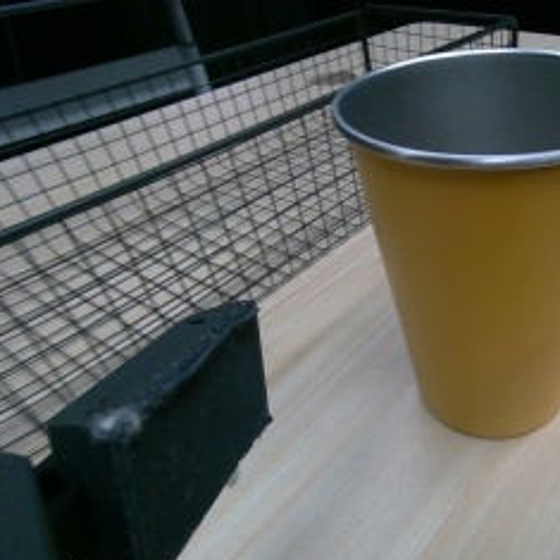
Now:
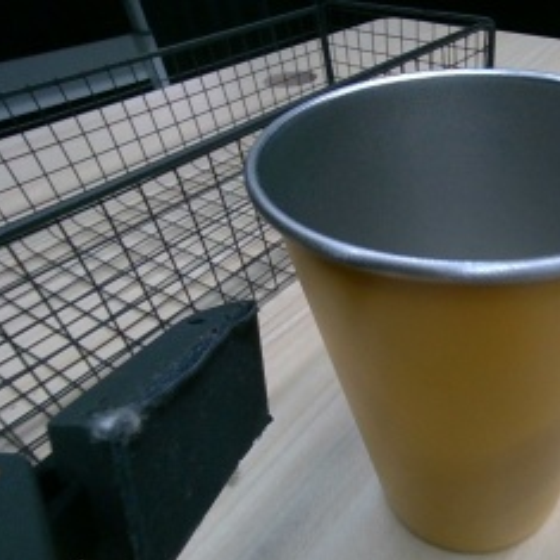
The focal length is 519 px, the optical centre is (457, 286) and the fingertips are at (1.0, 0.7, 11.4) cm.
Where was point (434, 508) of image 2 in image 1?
[460, 405]
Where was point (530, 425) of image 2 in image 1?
[538, 316]
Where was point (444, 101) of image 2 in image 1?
[471, 73]
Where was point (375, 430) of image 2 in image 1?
[415, 325]
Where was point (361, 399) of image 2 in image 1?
[404, 289]
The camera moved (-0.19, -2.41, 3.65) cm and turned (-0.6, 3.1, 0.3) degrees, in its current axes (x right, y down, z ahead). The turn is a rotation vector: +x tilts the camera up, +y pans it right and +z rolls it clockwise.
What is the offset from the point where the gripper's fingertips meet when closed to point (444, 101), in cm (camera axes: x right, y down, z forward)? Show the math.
Same point in image 1: (471, 73)
Lens distortion: small
Corrected for the turn = (471, 73) rotated by (0.6, -3.1, -0.3) degrees = (442, 67)
Shift in y = 67 − 101 = -34 px
Pixels from centre = 67 − 286 = -219 px
Depth = (focal length × move down − pixels from centre × move ahead) ÷ shift = (519 × (-2.41) − (-219) × 3.65) ÷ (-34) = (-1250.79 − (-799.35)) ÷ (-34) = -451.44 ÷ (-34) = 13.3 cm
Right of the camera = (x − centre x) × depth ÷ focal length = (444 − 457) × 13.3 ÷ 519 = -0.3 cm
Down from the camera = (y − centre y) × depth ÷ focal length = (101 − 286) × 13.3 ÷ 519 = -4.7 cm
Offset = (right, down, depth) − fingertips = (-0.3, -4.7, 13.3) − (1.0, 0.7, 11.4) = (-1.3, -5.4, 1.9) cm
Is that point where the fingertips would close? no
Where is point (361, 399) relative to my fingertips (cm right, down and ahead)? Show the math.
Same point in image 1: (404, 289)
Lens distortion: small
Corrected for the turn = (404, 289) rotated by (0.6, -3.1, -0.3) degrees = (375, 284)
Shift in y = 284 − 399 = -115 px
Pixels from centre = 284 − 286 = -2 px
Depth = (focal length × move down − pixels from centre × move ahead) ÷ shift = (519 × (-2.41) − (-2) × 3.65) ÷ (-115) = (-1250.79 − (-7.3)) ÷ (-115) = -1243.49 ÷ (-115) = 10.8 cm
Right of the camera = (x − centre x) × depth ÷ focal length = (361 − 457) × 10.8 ÷ 519 = -2.0 cm
Down from the camera = (y − centre y) × depth ÷ focal length = (399 − 286) × 10.8 ÷ 519 = 2.4 cm
Offset = (right, down, depth) − fingertips = (-2.0, 2.4, 10.8) − (1.0, 0.7, 11.4) = (-3.0, 1.7, -0.6) cm
Is that point where the fingertips would close? maybe
